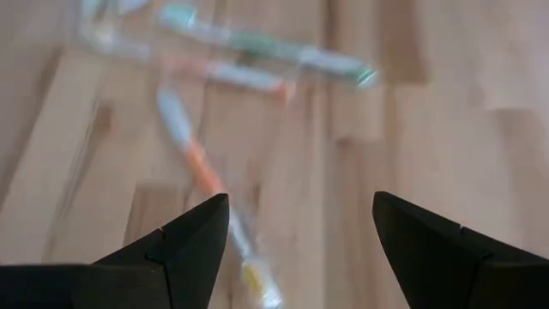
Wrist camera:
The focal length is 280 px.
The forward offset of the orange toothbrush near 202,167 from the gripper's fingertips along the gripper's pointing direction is 9 centimeters.
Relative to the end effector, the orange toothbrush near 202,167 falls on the left.
